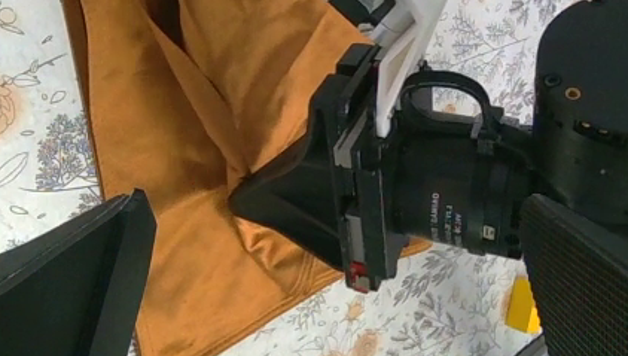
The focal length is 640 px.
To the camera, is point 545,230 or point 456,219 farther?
point 456,219

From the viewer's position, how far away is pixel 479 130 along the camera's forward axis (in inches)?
10.11

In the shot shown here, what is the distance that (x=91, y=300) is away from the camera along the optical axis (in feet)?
0.39

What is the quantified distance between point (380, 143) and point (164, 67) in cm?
15.0

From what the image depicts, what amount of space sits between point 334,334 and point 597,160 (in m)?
0.33

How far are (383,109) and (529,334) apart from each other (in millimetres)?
537

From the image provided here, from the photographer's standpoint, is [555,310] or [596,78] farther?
[596,78]

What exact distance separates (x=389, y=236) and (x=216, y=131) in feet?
0.43

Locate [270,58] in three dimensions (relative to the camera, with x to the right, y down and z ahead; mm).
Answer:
(-26, -73, 385)

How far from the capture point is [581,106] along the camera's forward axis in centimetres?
17.6

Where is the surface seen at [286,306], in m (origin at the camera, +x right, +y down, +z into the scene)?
(-0.018, 0.085, 0.441)

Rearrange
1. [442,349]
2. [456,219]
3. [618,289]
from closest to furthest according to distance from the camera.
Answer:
[618,289], [456,219], [442,349]

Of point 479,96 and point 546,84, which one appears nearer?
point 546,84

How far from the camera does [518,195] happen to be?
24.7cm

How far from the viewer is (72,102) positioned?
319 mm

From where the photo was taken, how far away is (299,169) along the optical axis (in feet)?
0.98

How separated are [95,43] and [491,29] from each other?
358mm

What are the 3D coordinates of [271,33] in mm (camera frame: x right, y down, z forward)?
(-25, -88, 384)

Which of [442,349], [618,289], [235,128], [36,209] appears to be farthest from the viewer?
[442,349]

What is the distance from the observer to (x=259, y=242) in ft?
1.34

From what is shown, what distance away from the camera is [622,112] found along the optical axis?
17.2 cm

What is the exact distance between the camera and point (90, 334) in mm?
118
